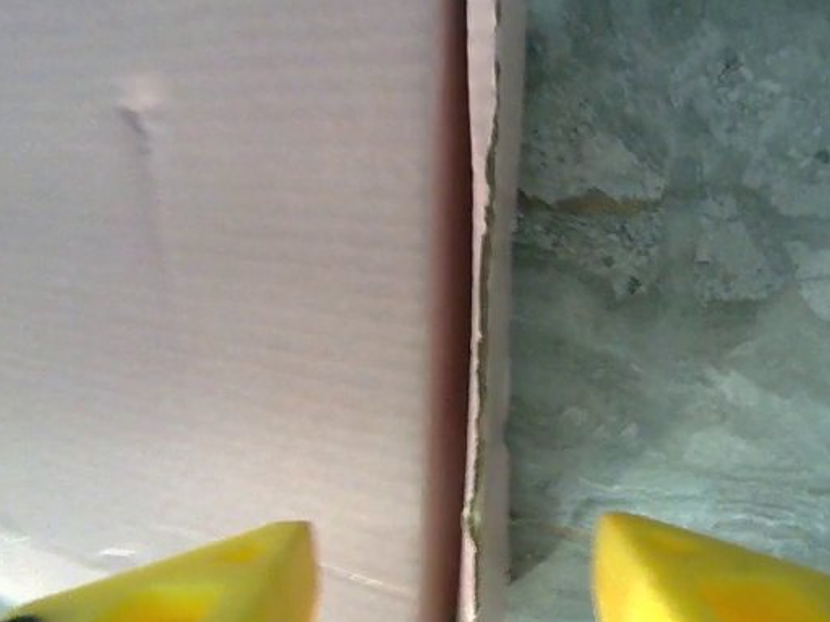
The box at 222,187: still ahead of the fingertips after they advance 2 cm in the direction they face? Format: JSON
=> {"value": true}
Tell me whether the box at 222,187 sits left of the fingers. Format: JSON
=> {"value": true}
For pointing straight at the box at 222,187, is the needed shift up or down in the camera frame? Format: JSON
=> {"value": "up"}
